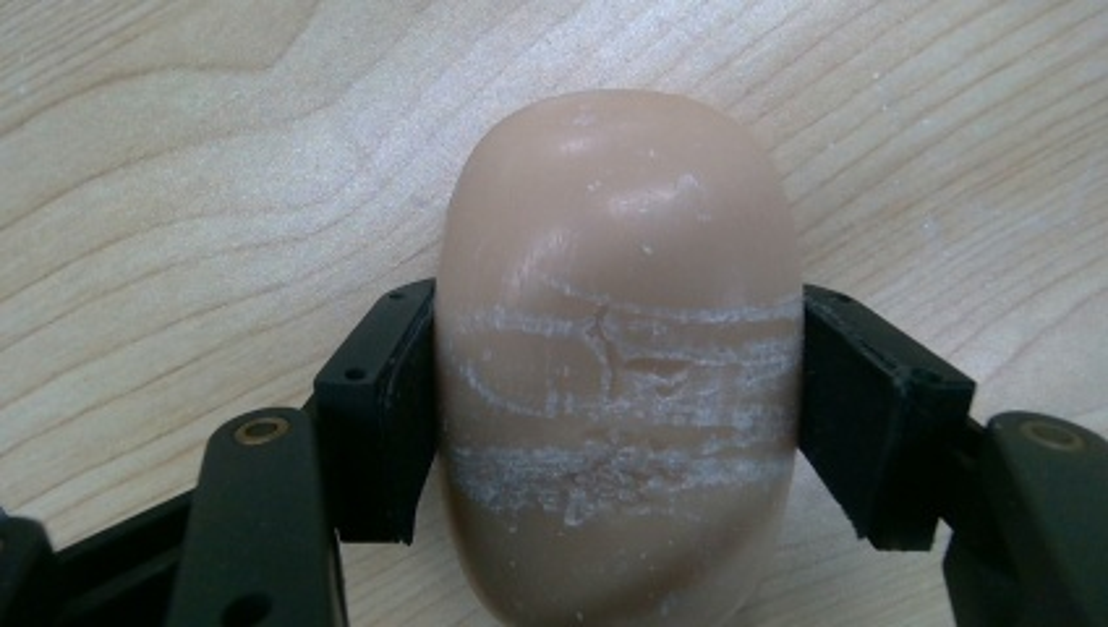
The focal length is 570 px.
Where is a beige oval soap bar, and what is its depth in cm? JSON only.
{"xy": [618, 301], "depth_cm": 6.7}
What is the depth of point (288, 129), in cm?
10.0
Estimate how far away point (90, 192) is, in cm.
10.2
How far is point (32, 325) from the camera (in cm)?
10.7
